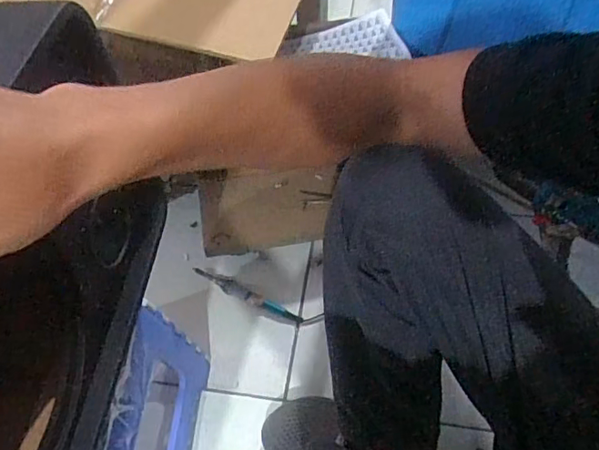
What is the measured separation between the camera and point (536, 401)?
40.2 cm

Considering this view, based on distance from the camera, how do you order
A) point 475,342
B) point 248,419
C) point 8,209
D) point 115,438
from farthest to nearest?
point 248,419 > point 115,438 > point 475,342 > point 8,209

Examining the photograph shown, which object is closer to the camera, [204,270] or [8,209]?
[8,209]

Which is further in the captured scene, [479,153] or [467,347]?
[467,347]

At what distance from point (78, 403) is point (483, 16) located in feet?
2.310

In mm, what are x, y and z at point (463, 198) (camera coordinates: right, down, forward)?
(123, -20, 390)

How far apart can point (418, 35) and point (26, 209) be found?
30.18 inches

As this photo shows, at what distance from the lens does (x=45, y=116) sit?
19.2cm

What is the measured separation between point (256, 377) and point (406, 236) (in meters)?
0.468

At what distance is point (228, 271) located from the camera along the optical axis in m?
0.910

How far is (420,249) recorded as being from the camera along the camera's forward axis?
0.407 meters

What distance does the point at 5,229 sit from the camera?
0.179 m

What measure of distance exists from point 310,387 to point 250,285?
0.699 feet

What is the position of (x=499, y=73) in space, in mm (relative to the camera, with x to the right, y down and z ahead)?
(128, -97, 333)

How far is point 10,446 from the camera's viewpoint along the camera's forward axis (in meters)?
0.398

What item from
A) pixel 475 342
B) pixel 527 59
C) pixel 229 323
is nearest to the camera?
pixel 527 59

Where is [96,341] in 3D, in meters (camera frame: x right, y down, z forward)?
(-0.183, 0.104, 0.468)

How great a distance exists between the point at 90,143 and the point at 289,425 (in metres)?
0.597

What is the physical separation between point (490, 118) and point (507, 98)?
17mm

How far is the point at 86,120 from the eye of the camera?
0.202 metres

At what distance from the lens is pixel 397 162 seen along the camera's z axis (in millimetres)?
370

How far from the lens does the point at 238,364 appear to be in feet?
2.628

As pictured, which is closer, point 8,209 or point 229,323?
point 8,209
